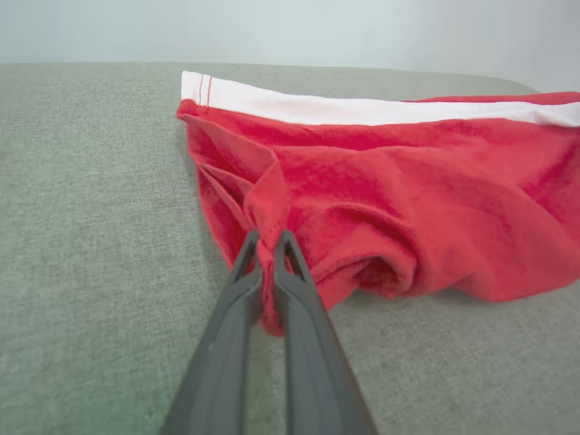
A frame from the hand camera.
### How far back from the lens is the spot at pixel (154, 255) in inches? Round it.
It's roughly 5 inches from the lens.

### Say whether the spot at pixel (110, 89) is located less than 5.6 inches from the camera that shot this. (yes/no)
no

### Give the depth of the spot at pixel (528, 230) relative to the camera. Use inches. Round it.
Approximately 5 inches.

